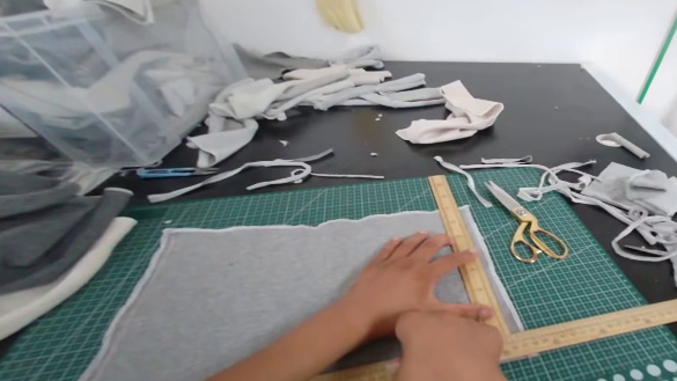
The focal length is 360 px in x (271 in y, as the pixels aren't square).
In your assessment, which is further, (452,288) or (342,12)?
(342,12)

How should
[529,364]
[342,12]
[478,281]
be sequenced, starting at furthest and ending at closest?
1. [342,12]
2. [478,281]
3. [529,364]

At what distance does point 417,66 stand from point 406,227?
940 millimetres

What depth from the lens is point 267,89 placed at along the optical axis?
0.885m

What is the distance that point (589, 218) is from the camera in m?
0.410

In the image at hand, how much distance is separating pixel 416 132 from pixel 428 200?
218 mm

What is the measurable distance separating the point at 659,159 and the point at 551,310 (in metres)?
0.467

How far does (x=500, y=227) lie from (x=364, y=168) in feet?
0.938

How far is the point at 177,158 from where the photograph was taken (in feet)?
2.578

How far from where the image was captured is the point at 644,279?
1.028ft

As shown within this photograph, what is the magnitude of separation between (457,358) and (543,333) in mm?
139

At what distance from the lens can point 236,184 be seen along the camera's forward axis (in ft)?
2.206

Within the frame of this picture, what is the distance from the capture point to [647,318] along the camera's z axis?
27.0cm

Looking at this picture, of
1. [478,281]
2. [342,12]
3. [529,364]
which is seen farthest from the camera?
[342,12]

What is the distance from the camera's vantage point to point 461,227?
0.452m

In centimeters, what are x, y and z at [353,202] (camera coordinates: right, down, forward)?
(2.3, 2.4, 56.5)

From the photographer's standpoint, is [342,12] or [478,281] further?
[342,12]

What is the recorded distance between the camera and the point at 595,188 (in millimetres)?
460

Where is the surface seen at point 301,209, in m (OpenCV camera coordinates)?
(-0.047, 0.038, 0.578)

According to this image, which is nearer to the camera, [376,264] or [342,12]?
[376,264]

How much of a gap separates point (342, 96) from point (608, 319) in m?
0.818

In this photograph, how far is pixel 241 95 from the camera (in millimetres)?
869

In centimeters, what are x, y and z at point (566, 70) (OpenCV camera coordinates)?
(66.8, -50.4, 95.2)
